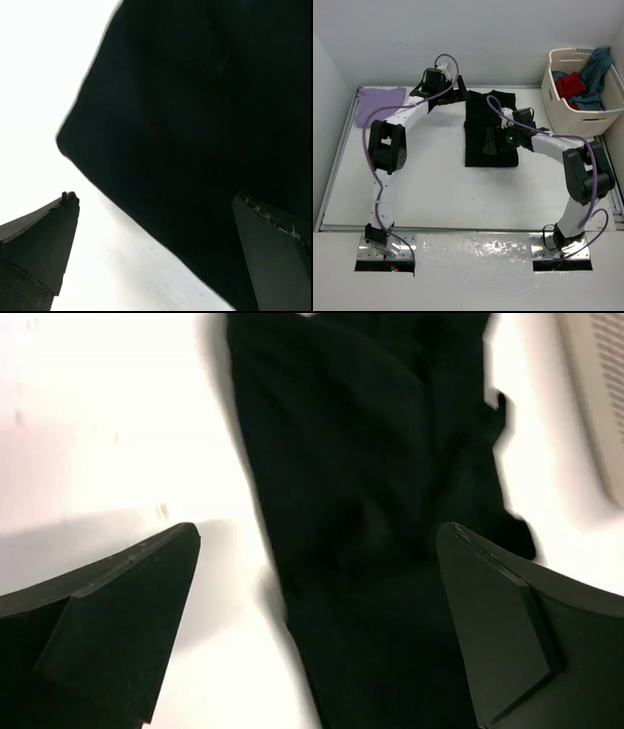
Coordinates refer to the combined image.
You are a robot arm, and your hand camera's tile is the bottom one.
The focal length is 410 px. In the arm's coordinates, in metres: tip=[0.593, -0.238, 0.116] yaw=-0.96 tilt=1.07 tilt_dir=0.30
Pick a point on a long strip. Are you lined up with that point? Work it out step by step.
Long strip: at (381, 492)
Where the gripper would land if lowered vertically: (233, 529)
Error right in the picture ≈ 0.097 m
Error up in the picture ≈ 0.025 m
Picture right, in the arm's axes = (cos(yaw), sin(yaw)) = (cos(-0.96), sin(-0.96)) = (0.574, -0.819)
Picture up, in the arm's axes = (-sin(yaw), cos(yaw)) = (0.819, 0.574)
Move = error right × picture right + error up × picture up = 0.097 × (0.574, -0.819) + 0.025 × (0.819, 0.574) = (0.076, -0.065) m
Goal = tip + move = (0.593, -0.238) + (0.076, -0.065) = (0.669, -0.303) m
Length of the move = √(0.076² + (-0.065)²) = 0.100 m
Lined up (within 0.02 m)? 0.100 ≥ 0.02, so no
